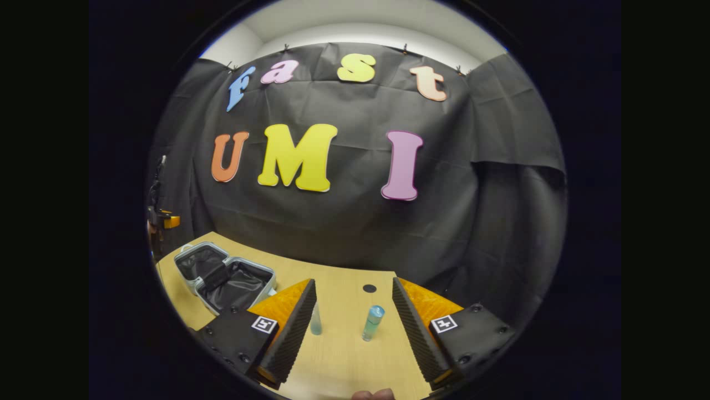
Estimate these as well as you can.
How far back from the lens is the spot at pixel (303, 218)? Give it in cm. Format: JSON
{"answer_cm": 78.2}
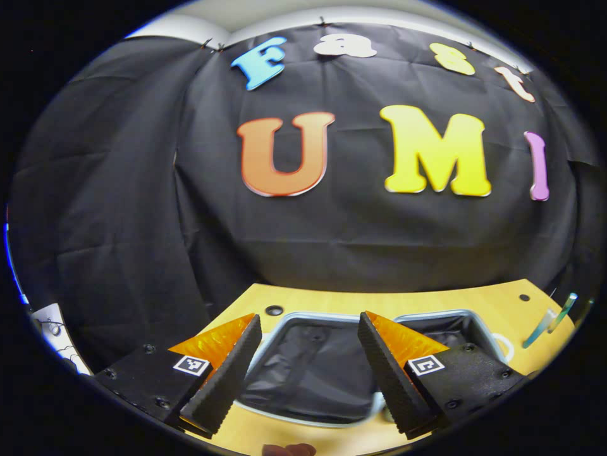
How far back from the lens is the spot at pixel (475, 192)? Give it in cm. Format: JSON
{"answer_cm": 41.0}
